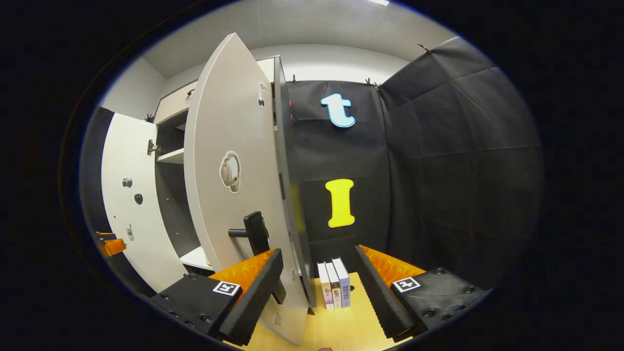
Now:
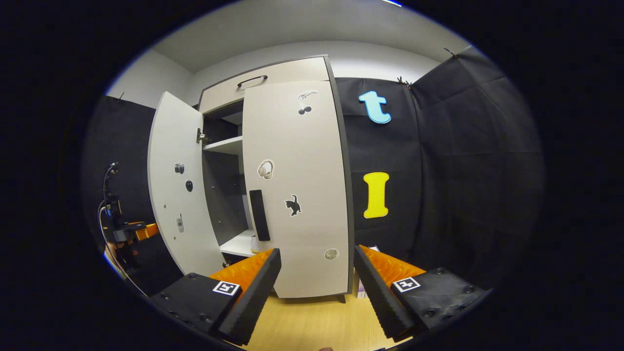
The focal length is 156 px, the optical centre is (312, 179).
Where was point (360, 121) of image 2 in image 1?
[322, 125]
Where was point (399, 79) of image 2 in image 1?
[368, 80]
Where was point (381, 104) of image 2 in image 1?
[345, 107]
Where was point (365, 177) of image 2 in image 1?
[327, 185]
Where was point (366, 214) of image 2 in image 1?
[331, 223]
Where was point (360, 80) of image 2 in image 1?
[325, 82]
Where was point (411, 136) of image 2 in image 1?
[377, 140]
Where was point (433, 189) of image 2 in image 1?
[402, 195]
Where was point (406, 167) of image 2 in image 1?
[372, 172]
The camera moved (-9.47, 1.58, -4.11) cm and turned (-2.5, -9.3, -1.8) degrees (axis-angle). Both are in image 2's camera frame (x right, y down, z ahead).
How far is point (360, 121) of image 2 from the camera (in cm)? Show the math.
Match in image 1: (322, 125)
Lens distortion: too large to triangulate
Estimated depth ≈ 88.9 cm
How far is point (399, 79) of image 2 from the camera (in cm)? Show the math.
Match in image 1: (368, 80)
Lens distortion: too large to triangulate
Estimated depth ≈ 86.7 cm
